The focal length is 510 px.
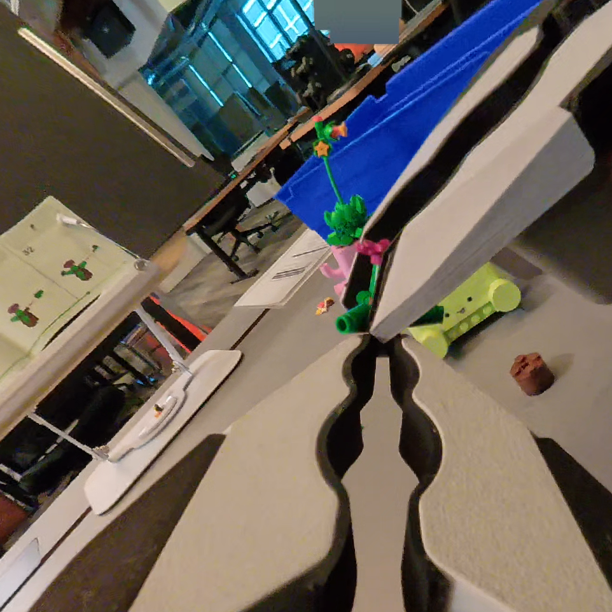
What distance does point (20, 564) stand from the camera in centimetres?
59.1

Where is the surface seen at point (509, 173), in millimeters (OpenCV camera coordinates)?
(45, -28, 112)

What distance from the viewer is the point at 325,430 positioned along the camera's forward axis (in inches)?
3.70

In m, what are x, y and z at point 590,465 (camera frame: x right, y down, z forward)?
(0.107, 0.060, 0.172)

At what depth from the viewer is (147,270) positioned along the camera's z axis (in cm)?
54.1

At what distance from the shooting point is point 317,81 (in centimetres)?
261.8

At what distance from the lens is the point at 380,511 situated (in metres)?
0.24

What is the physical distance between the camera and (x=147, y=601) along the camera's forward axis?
6.5 centimetres

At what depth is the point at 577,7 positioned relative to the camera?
151mm

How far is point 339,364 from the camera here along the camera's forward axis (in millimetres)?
116

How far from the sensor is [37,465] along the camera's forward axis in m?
2.16

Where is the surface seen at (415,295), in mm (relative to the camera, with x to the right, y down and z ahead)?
(27, -2, 123)

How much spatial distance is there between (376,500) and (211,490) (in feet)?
0.60
